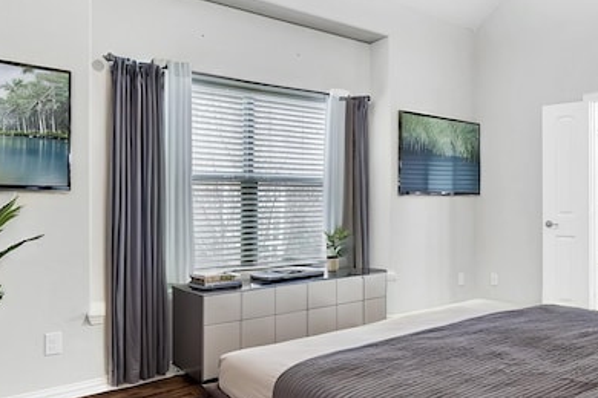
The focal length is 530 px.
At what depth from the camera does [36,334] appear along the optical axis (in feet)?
10.6

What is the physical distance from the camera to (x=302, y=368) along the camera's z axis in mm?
1913

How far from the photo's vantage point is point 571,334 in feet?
7.18

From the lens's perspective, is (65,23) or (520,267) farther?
(520,267)

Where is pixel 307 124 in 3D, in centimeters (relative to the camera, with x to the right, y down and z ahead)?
(8, -63, 458)

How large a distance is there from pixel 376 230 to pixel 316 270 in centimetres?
83

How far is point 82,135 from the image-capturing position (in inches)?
134

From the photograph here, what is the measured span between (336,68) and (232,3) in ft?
3.54

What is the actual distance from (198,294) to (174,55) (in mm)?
1715

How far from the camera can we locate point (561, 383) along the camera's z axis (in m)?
1.61

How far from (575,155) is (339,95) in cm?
213

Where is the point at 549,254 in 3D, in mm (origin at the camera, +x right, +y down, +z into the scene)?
(2275, 507, 4583)

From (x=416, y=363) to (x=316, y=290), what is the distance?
210 cm

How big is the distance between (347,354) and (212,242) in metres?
2.23

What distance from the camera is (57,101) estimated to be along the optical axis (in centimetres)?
331

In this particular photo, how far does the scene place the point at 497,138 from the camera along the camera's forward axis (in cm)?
522

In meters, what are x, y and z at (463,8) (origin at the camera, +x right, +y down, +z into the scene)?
(1.60, -1.85, 5.08)

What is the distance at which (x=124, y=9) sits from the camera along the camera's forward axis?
378 centimetres

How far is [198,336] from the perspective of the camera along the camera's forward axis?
11.3 ft

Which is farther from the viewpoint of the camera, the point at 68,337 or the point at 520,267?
the point at 520,267

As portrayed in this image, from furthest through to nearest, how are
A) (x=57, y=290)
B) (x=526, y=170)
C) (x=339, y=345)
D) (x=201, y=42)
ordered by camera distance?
(x=526, y=170)
(x=201, y=42)
(x=57, y=290)
(x=339, y=345)

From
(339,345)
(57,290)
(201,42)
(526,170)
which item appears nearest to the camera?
(339,345)

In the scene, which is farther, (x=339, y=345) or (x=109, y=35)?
(x=109, y=35)
